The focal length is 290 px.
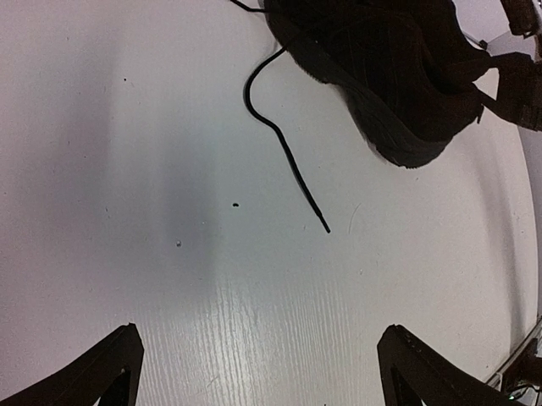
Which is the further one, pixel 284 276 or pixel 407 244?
pixel 407 244

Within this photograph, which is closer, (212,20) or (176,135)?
(176,135)

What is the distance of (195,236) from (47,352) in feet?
0.531

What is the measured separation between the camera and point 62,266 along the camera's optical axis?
18.1cm

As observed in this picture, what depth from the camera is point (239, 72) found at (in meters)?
0.259

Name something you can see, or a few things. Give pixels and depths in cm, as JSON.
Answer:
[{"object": "shoe", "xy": [381, 76], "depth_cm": 25.5}]

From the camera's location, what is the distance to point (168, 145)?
0.740 ft

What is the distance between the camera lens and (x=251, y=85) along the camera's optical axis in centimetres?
26.1

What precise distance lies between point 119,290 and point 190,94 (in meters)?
0.175

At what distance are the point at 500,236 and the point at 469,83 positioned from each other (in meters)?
0.331

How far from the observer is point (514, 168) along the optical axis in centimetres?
45.8

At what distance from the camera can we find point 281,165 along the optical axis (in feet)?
0.847

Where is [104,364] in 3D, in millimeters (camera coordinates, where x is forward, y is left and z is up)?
(67, 48, -50)

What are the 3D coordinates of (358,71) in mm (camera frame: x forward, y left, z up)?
(263, -96, 128)

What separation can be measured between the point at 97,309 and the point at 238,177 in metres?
0.159

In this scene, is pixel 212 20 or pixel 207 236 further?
pixel 212 20

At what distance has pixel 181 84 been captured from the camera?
0.779 ft

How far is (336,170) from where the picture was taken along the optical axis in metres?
0.278
